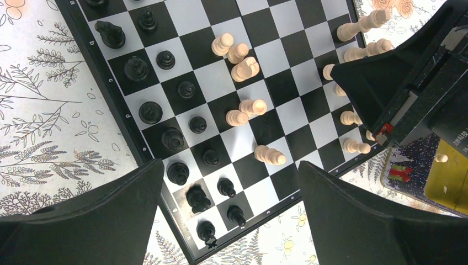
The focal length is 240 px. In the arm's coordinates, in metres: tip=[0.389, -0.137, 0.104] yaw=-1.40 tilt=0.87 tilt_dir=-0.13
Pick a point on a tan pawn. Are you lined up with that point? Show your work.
Tan pawn: at (238, 52)
Where the gripper would land, going straight down: (205, 151)
Error right in the image ~ 0.024 m
Error up in the image ~ 0.086 m
Image right, in the arm's axes = (cos(yaw), sin(yaw)) = (cos(-1.40), sin(-1.40)) = (0.170, -0.985)
Image up, in the arm's axes = (-sin(yaw), cos(yaw)) = (0.985, 0.170)
Move = error right * image right + error up * image up = 0.024 * (0.170, -0.985) + 0.086 * (0.985, 0.170) = (0.089, -0.009) m
Goal = tip + move = (0.389, -0.137) + (0.089, -0.009) = (0.478, -0.146) m
Distance to move = sqrt(0.089**2 + (-0.009)**2) = 0.089 m
Lined up (within 0.02 m)? 0.089 >= 0.02, so no
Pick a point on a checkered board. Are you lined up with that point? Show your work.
Checkered board: at (285, 27)
Where the gripper would land, going straight down: (205, 151)
Error right in the image ~ 0.083 m
Error up in the image ~ 0.123 m
Image right, in the arm's axes = (cos(yaw), sin(yaw)) = (cos(-1.40), sin(-1.40)) = (0.170, -0.985)
Image up, in the arm's axes = (-sin(yaw), cos(yaw)) = (0.985, 0.170)
Move = error right * image right + error up * image up = 0.083 * (0.170, -0.985) + 0.123 * (0.985, 0.170) = (0.135, -0.061) m
Goal = tip + move = (0.389, -0.137) + (0.135, -0.061) = (0.524, -0.198) m
Distance to move = sqrt(0.135**2 + (-0.061)**2) = 0.148 m
Lined up (within 0.02 m)? 0.148 >= 0.02, so no
